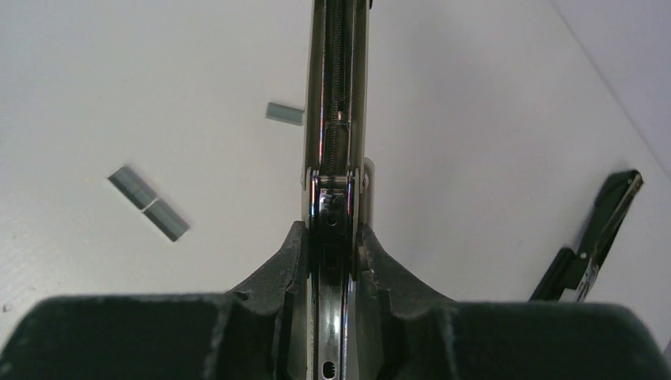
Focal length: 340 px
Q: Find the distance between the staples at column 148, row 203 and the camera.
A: approximately 0.268 m
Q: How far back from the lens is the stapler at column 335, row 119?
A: approximately 0.128 m
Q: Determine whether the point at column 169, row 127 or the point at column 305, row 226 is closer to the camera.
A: the point at column 305, row 226
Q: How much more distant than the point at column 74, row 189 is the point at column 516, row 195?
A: approximately 0.127 m
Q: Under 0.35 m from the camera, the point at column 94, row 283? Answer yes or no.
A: yes
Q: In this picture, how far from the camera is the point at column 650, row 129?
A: approximately 0.456 m
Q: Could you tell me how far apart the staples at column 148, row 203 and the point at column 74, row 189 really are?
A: approximately 0.052 m
